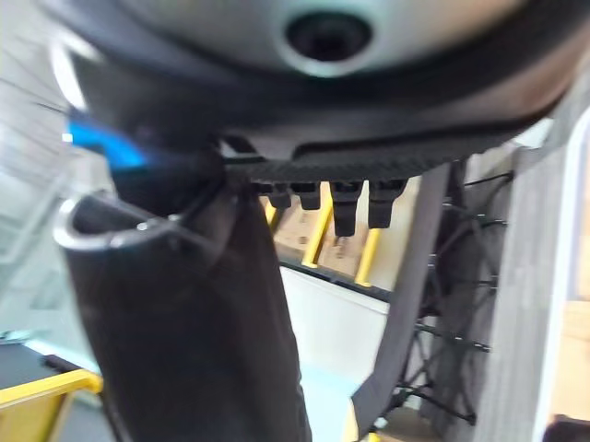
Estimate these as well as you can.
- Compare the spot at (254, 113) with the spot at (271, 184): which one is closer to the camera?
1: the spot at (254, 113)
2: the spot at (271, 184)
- 1
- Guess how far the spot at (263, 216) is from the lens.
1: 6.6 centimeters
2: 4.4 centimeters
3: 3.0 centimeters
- 1
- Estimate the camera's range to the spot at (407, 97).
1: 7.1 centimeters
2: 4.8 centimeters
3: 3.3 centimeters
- 2
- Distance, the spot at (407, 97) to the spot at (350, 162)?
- 1.9 centimeters.
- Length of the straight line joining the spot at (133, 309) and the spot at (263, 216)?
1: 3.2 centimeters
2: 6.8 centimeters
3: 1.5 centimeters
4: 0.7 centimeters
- 1
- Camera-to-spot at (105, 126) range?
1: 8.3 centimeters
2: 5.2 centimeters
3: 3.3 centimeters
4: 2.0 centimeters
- 2
